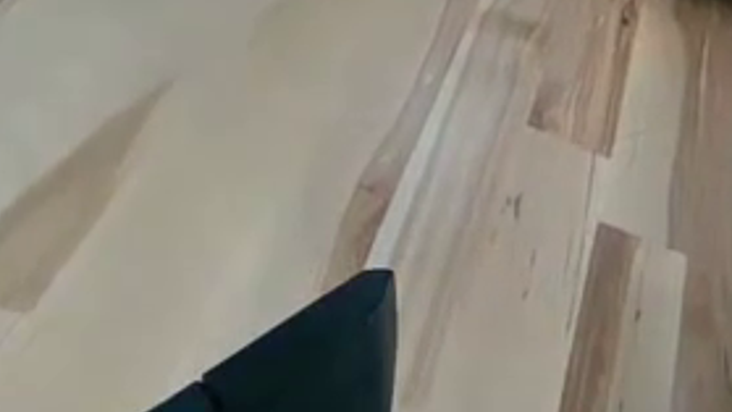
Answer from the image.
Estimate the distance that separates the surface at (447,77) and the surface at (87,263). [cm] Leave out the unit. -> 18
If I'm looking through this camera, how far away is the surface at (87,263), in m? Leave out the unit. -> 0.31
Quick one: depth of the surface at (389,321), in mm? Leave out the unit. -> 102
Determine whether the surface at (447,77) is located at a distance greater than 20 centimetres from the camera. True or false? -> true
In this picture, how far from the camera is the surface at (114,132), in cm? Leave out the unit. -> 35
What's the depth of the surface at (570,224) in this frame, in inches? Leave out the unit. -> 14
